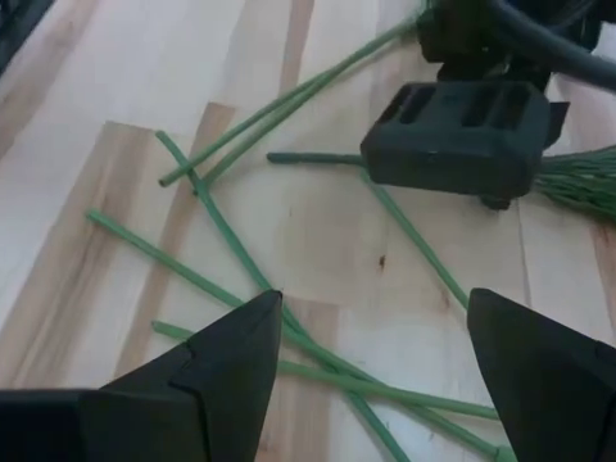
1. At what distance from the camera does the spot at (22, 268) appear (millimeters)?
171 mm
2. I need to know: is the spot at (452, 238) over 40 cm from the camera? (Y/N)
N
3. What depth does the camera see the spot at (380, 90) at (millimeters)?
250 mm
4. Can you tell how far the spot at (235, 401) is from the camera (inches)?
2.9 in
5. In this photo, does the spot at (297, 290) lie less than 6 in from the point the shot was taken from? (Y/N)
N
